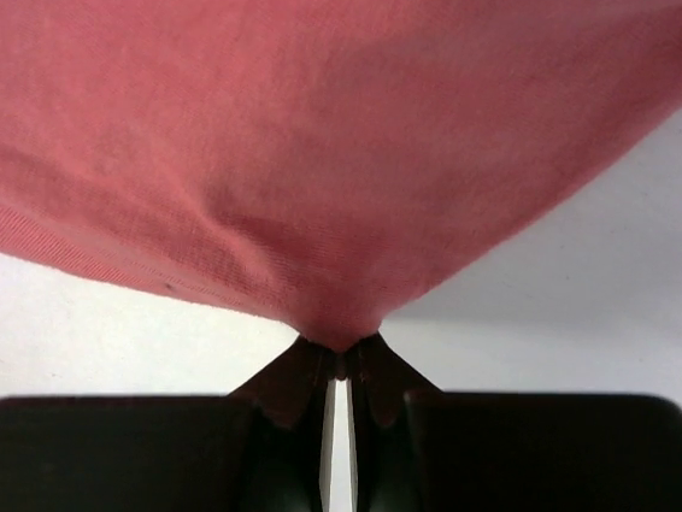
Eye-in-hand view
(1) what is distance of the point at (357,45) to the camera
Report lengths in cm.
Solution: 8.3cm
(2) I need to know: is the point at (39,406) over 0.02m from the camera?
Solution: yes
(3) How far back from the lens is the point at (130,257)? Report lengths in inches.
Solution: 5.0in
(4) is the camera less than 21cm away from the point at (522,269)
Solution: yes
